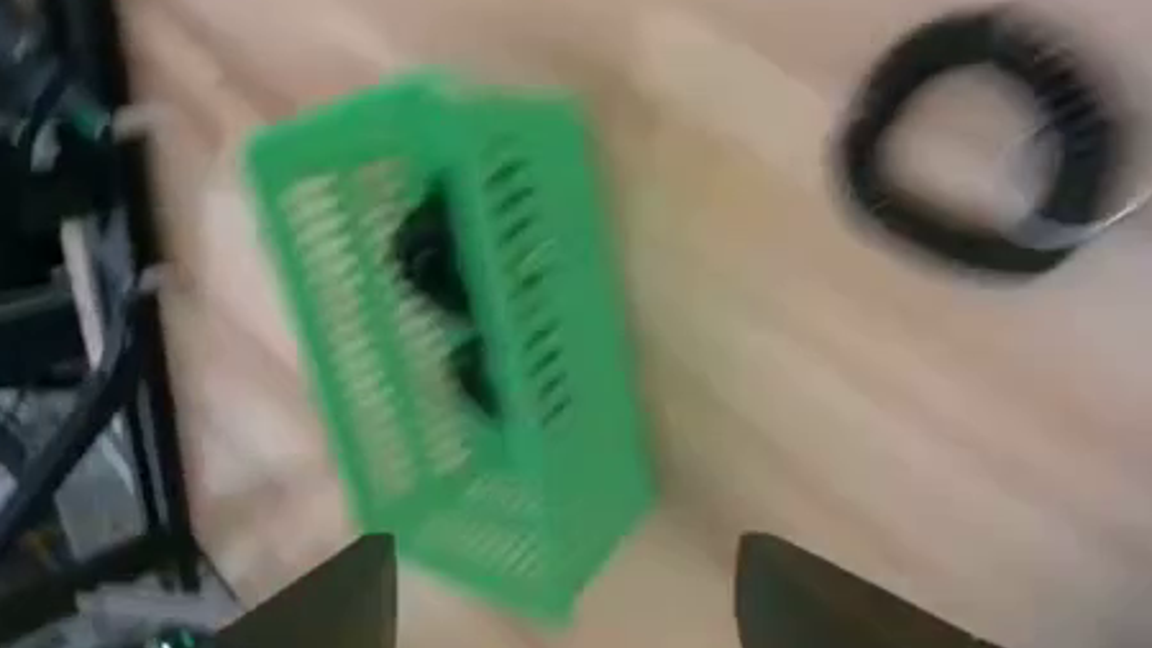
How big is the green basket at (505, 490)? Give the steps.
Actual size ≈ 14.9 cm
Opposite edges: (397, 80), (550, 617)
Apparent size = √((550 - 397)² + (617 - 80)²) = 558 px
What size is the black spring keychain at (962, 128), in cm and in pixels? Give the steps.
Actual size ≈ 5.1 cm
Opposite edges: (900, 45), (1061, 260)
Apparent size = √((1061 - 900)² + (260 - 45)²) = 269 px
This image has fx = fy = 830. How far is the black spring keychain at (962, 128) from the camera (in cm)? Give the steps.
Depth = focal length × actual size / apparent size = 830 × 5.1 / 269 = 15.7 cm
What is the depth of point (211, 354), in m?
0.533
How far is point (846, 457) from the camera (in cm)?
20.9
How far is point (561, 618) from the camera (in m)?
0.238
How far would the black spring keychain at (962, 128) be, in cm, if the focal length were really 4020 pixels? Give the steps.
Depth = focal length × actual size / apparent size = 4020 × 5.1 / 269 = 76.2 cm
